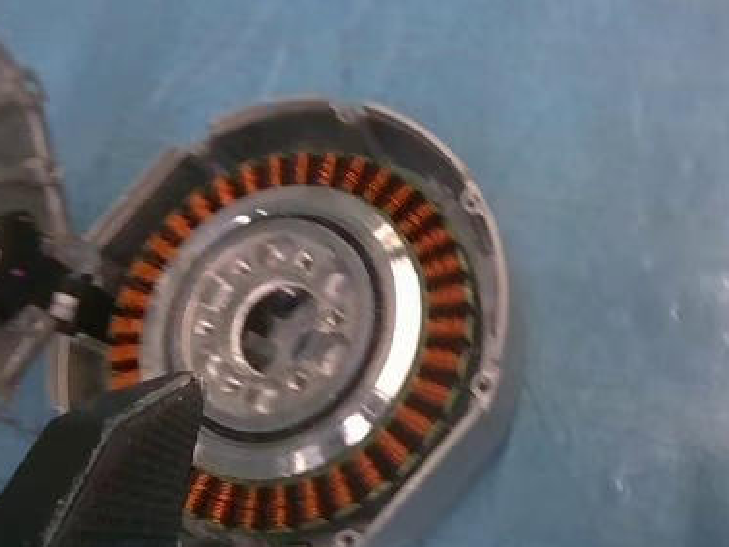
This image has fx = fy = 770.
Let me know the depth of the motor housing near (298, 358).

139 mm.

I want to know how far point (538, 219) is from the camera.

164 mm.

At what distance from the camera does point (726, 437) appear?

133 mm.

